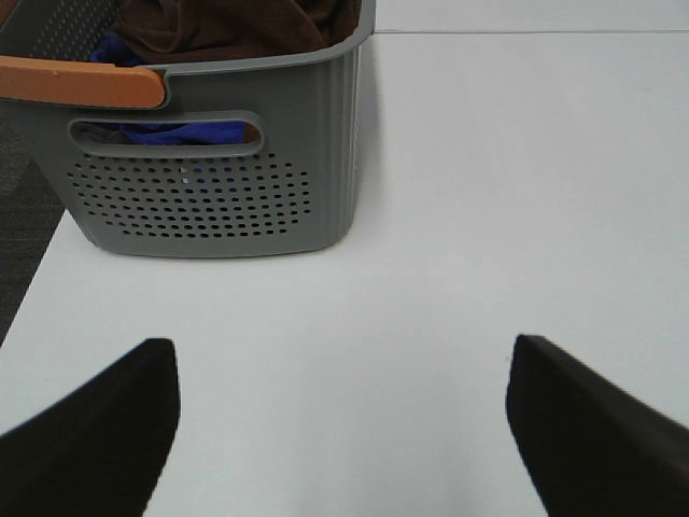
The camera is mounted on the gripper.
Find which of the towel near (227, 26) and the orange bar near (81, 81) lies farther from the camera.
The towel lies farther out.
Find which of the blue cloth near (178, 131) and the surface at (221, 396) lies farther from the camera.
The blue cloth near (178, 131) lies farther out.
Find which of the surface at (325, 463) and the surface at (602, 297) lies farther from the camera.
The surface at (602, 297) lies farther out.
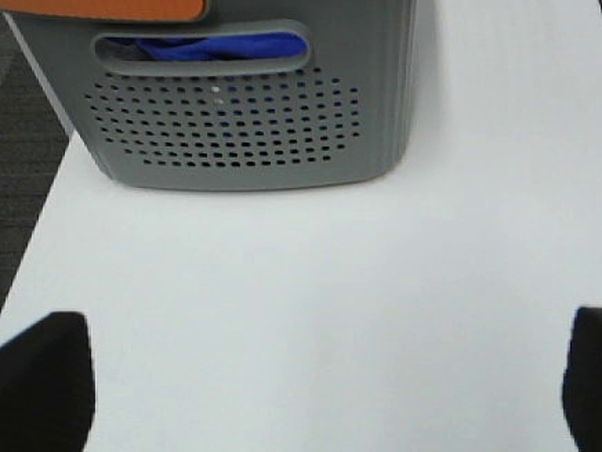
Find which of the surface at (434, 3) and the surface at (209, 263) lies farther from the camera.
The surface at (434, 3) lies farther out.
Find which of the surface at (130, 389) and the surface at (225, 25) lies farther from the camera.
The surface at (130, 389) lies farther out.
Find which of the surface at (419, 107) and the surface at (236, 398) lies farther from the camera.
The surface at (419, 107) lies farther out.
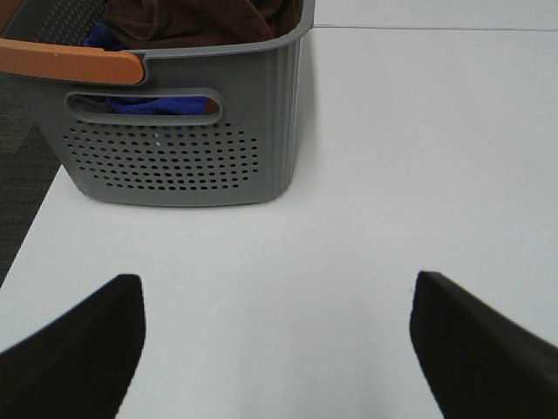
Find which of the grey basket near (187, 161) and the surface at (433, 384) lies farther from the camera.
The grey basket near (187, 161) lies farther out.
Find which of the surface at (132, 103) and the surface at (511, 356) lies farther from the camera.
The surface at (132, 103) lies farther out.
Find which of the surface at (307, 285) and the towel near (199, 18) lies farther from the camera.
The towel near (199, 18) lies farther out.
